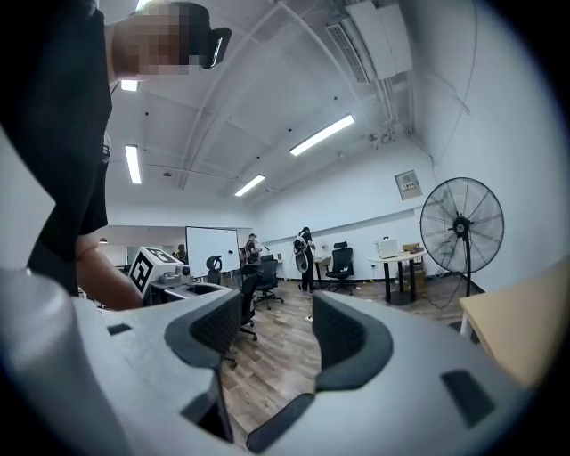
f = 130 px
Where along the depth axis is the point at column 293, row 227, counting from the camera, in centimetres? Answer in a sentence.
The point at column 293, row 227 sits 438.1 cm from the camera.
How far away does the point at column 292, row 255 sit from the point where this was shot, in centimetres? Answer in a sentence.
Seen from the camera, the point at column 292, row 255 lies at a depth of 455.6 cm.
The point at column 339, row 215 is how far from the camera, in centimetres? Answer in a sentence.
From where the picture was taken, the point at column 339, row 215 is about 330.6 cm away.
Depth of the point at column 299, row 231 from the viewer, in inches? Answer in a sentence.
Along the camera's viewing axis, the point at column 299, row 231 is 165.8 in out.
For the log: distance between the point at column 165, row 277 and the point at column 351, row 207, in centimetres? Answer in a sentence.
The estimated distance from the point at column 351, row 207 to the point at column 165, row 277 is 362.1 cm.
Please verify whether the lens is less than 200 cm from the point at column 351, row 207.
no
